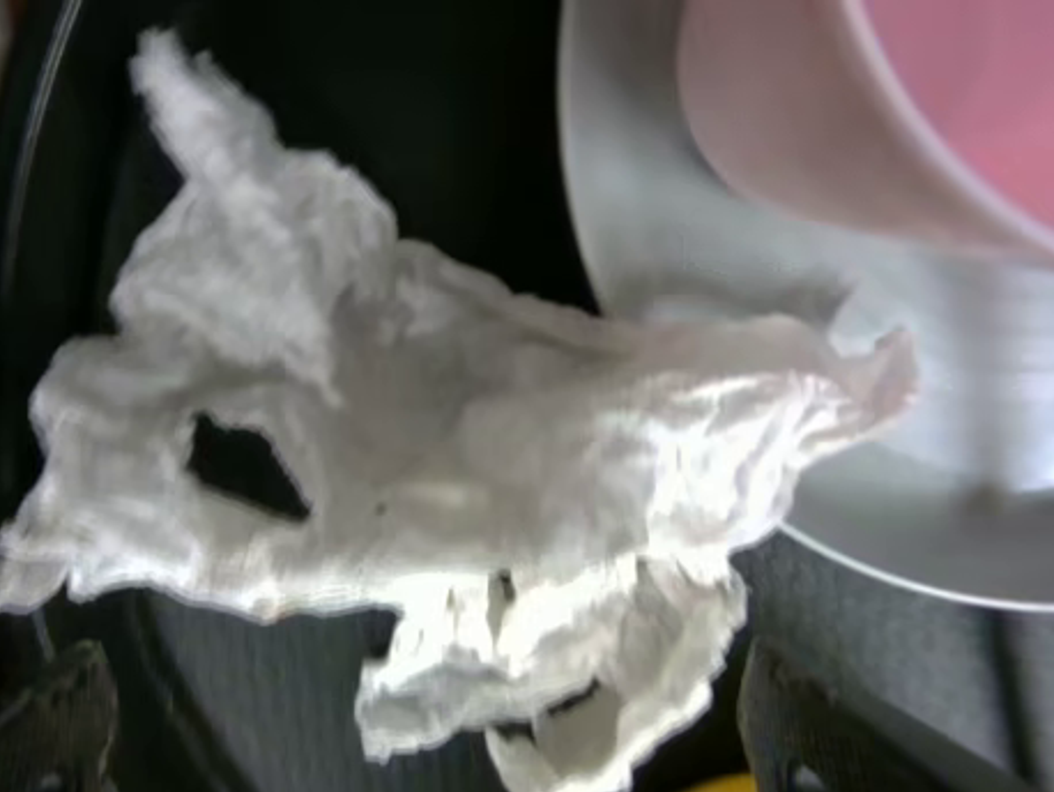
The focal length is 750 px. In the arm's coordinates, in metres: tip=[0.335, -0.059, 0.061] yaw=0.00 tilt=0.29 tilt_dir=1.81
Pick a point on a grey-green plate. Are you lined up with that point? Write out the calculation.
Grey-green plate: at (986, 438)
Going straight down, the gripper lands at: (439, 598)
Error right in the image ≈ 0.106 m
Error up in the image ≈ 0.021 m
Image right, in the arm's axes = (cos(yaw), sin(yaw)) = (cos(0.00), sin(0.00)) = (1.000, 0.000)
Image up, in the arm's axes = (-sin(yaw), cos(yaw)) = (0.000, 1.000)
Move = error right × image right + error up × image up = 0.106 × (1.000, 0.000) + 0.021 × (0.000, 1.000) = (0.106, 0.021) m
New position = tip + move = (0.335, -0.059) + (0.106, 0.021) = (0.441, -0.038) m
Distance to move = √(0.106² + 0.021²) = 0.108 m
Lined up (within 0.02 m)? 0.108 ≥ 0.02, so no
